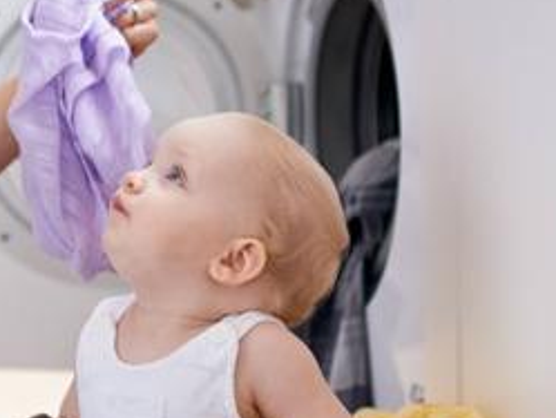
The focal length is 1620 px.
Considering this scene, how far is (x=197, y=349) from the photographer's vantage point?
1336mm

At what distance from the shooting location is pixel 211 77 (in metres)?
2.43

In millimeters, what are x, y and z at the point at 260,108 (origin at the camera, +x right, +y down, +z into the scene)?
(-27, -151, 2435)

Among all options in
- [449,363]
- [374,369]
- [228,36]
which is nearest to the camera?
[449,363]

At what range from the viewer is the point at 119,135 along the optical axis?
149cm

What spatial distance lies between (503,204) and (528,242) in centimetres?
5

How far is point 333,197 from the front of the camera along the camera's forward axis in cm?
138

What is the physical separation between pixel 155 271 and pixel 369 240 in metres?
0.60

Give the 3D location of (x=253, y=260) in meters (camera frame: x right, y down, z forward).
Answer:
(-0.02, 0.04, 1.35)

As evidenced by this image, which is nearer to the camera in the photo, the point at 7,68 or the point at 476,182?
the point at 476,182

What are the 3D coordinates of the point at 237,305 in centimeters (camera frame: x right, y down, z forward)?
(-3, 8, 137)

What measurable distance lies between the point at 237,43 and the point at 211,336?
1131 millimetres

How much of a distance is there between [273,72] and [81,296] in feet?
1.56

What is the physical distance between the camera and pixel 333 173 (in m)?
2.30

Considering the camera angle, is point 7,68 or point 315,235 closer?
point 315,235

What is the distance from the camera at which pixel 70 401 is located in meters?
1.47

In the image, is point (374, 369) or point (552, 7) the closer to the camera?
point (552, 7)

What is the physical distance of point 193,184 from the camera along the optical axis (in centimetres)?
136

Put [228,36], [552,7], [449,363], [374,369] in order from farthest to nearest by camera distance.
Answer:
[228,36] > [374,369] > [449,363] > [552,7]

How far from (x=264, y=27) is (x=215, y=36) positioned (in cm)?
8

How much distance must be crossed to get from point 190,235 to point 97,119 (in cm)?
19

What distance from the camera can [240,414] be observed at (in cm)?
134

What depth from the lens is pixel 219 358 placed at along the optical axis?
133cm
